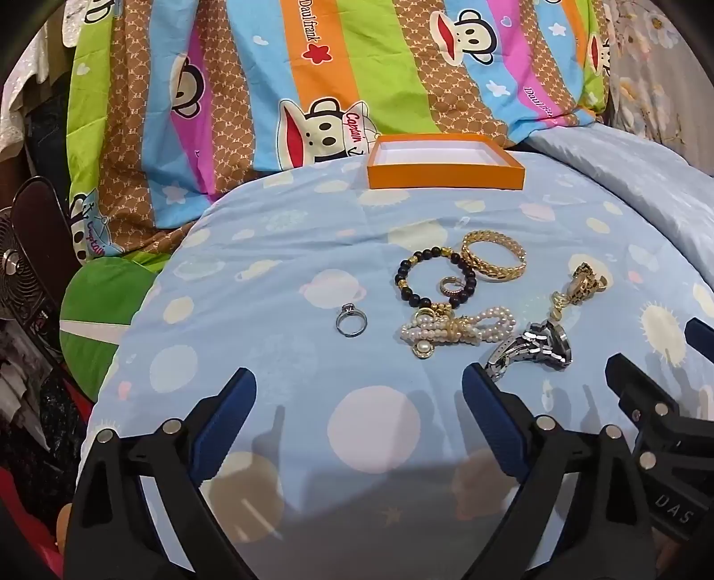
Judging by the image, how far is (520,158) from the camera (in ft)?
1.30

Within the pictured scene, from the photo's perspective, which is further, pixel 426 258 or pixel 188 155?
pixel 188 155

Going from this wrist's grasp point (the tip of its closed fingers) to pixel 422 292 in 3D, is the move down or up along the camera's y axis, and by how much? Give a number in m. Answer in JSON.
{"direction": "up", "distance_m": 0.033}

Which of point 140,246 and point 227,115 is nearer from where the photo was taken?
point 140,246

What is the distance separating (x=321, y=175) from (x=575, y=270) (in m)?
0.37

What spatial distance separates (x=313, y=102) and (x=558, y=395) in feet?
1.97

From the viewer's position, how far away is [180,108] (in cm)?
45.4

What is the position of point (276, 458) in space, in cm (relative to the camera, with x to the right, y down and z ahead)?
(-4.1, 8.7, 11.8)

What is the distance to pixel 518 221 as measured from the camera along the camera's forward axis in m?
0.23

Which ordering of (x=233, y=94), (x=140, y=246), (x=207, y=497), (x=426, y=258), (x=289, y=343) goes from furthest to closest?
(x=233, y=94), (x=140, y=246), (x=426, y=258), (x=289, y=343), (x=207, y=497)

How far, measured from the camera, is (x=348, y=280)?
210 mm

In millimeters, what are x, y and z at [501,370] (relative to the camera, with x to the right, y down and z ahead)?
(78, 43, 129)

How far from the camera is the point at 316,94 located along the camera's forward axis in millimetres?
462

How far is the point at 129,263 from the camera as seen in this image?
0.39 metres

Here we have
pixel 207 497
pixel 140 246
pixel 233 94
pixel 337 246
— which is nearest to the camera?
pixel 207 497

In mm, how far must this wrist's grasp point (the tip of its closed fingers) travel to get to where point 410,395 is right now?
36

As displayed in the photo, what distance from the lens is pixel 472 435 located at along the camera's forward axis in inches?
4.42

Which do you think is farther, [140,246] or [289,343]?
[140,246]

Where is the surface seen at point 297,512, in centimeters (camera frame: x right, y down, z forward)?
(-2.8, 10.5, 9.5)

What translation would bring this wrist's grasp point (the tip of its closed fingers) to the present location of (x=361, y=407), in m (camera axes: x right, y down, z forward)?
(0.003, 0.027, 0.004)

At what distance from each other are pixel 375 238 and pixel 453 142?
0.33 meters

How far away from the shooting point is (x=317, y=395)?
143mm

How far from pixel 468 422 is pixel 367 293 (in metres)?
0.11

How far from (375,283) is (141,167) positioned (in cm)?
55.3

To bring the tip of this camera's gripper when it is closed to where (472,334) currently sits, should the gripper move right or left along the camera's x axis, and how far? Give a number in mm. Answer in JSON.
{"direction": "right", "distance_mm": 66}

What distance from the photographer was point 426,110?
1.592 feet

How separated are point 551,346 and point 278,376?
164 millimetres
